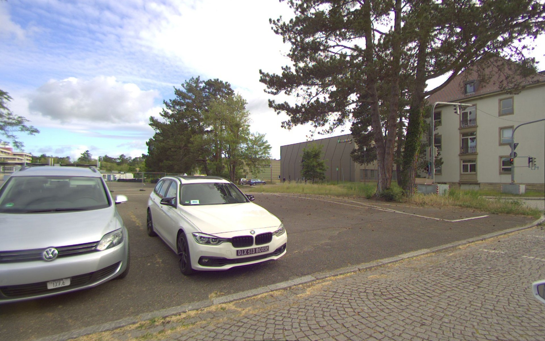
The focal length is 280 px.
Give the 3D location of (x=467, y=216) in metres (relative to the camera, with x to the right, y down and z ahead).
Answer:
(7.07, 1.56, 10.21)

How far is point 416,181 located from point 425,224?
11380 millimetres

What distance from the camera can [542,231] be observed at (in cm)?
814

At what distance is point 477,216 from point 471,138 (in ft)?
127

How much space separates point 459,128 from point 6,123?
45.9 metres

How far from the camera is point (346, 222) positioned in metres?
8.59

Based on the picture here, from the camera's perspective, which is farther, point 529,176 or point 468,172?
point 468,172

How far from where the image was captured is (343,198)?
51.4 feet

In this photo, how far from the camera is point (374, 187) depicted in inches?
681

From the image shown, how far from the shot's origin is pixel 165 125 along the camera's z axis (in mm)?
44846

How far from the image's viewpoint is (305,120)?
1454 centimetres

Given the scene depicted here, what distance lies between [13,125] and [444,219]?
56.7ft

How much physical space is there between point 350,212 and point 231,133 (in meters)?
34.9

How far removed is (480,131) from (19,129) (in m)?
45.2

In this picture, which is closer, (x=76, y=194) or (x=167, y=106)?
(x=76, y=194)

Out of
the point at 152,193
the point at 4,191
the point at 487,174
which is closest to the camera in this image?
the point at 4,191

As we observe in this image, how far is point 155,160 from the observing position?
4795 cm

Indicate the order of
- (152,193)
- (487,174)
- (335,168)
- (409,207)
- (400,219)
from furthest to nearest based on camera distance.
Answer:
1. (335,168)
2. (487,174)
3. (409,207)
4. (400,219)
5. (152,193)

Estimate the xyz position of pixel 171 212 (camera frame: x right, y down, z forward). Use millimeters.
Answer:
(-1815, 681, 4936)

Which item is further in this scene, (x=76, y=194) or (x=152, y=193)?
(x=152, y=193)

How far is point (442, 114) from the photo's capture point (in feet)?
134

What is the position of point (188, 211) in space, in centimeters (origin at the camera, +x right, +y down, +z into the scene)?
(-142, 61, 463)

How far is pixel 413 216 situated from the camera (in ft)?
32.9
